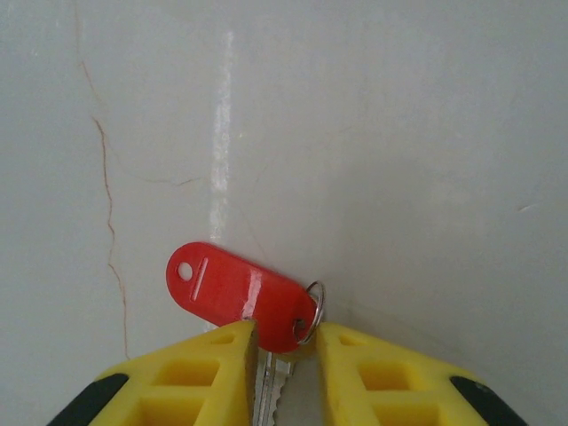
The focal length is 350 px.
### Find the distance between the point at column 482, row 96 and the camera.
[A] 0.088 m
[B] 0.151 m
A

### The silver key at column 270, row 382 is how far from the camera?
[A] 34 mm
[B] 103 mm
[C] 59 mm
B

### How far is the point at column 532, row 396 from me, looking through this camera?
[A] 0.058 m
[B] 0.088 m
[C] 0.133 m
B

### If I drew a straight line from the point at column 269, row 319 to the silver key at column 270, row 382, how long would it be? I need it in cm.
2.0 cm

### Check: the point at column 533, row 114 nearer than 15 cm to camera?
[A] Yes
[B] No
A

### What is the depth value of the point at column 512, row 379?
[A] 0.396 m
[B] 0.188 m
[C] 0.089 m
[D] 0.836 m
C

